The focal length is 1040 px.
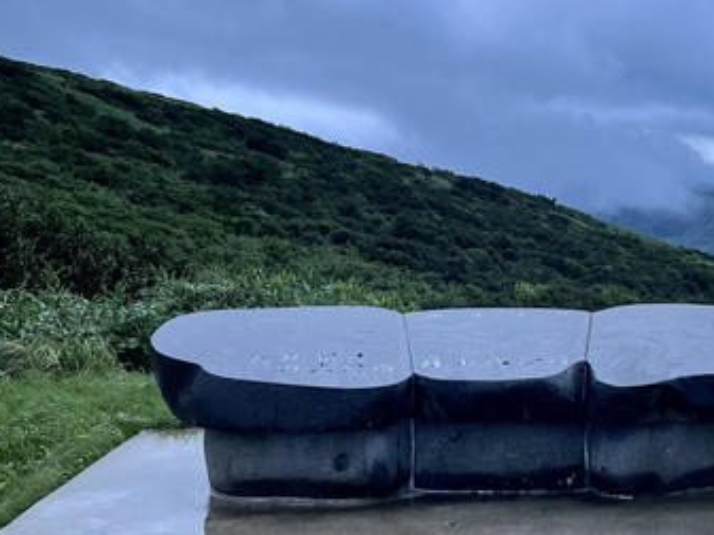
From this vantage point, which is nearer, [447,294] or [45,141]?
[447,294]

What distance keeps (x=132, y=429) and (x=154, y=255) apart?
648 cm

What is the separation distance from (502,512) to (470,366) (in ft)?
2.71

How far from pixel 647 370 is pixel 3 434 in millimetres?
4383

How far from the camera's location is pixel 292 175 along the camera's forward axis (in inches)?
1095

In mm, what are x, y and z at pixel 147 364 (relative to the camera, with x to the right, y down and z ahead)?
(-1935, 904, 10293)

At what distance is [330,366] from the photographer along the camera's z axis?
586cm

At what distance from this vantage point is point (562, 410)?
5587mm

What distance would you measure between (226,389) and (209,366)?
0.67 ft

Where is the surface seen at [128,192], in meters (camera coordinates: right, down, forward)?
(-4.26, -1.44, 20.63)

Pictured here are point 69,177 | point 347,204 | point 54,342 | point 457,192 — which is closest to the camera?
point 54,342

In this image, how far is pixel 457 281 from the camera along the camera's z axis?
20.1 metres

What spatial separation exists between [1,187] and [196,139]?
14.9 m

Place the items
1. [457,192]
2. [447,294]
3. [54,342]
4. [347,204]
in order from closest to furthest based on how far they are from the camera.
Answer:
1. [54,342]
2. [447,294]
3. [347,204]
4. [457,192]

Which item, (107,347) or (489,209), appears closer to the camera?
(107,347)

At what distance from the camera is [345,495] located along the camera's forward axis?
5.75 m

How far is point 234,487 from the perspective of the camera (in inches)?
232

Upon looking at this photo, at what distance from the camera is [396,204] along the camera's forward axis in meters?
27.2

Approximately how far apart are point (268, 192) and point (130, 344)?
49.1ft

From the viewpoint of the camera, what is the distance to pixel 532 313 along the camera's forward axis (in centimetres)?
700

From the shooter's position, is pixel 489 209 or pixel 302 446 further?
pixel 489 209

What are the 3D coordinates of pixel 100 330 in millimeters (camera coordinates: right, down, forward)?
(-2400, 589, 10469)

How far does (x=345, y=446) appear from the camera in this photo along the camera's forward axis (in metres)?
5.69
